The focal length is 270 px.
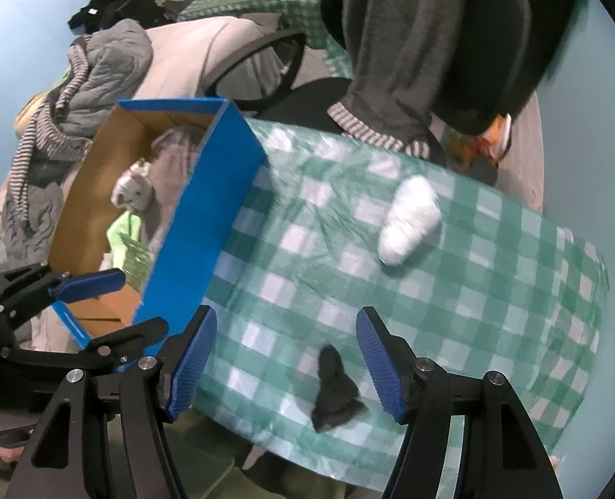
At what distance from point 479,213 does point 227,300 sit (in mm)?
317

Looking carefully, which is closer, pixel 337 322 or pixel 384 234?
pixel 384 234

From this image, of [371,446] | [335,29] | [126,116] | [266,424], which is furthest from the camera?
[335,29]

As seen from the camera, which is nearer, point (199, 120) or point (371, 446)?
point (371, 446)

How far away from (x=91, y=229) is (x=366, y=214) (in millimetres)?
399

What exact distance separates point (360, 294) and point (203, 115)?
264 millimetres

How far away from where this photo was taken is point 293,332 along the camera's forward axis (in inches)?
10.93

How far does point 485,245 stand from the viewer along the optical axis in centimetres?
25.7

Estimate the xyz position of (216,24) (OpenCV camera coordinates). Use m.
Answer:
(-0.378, -1.007, 0.811)

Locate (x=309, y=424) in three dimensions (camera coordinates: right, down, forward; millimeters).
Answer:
(7, 197, 252)

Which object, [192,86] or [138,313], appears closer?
[138,313]

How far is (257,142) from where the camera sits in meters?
0.295

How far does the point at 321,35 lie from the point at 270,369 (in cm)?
158.0

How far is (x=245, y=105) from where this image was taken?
1.964 feet

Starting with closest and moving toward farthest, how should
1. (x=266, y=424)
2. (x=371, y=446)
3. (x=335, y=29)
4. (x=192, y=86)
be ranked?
(x=371, y=446)
(x=266, y=424)
(x=335, y=29)
(x=192, y=86)

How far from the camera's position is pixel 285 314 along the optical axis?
0.283m

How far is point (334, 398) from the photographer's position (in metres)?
0.222

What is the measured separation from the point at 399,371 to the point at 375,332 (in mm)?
24

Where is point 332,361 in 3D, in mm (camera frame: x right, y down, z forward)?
(25, 107, 237)

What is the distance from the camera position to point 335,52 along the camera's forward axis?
115.5 cm

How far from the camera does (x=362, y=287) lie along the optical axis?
10.83 inches

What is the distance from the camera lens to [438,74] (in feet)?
1.198

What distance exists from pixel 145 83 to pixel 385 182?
43.36 inches
